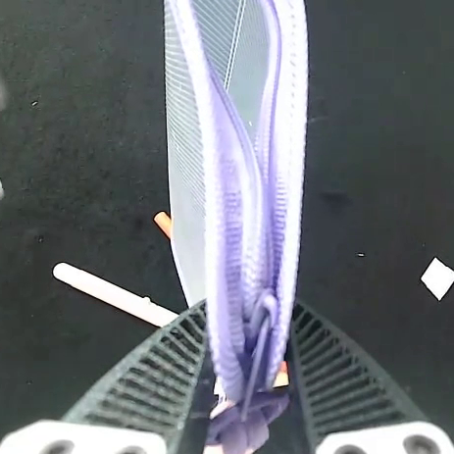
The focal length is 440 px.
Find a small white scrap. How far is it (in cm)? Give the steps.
Pixel: (438, 278)
Endpoints: (429, 291), (447, 266)
Span in the image = sqrt((447 - 429)**2 + (291 - 266)**2) = 31 px
True span ~ 2.3 cm
Distance from the camera = focal length * true span / span in the image = 440 * 2.3 / 31 = 32.6 cm
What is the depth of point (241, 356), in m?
0.110
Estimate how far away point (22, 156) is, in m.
0.320
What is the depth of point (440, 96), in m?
0.360
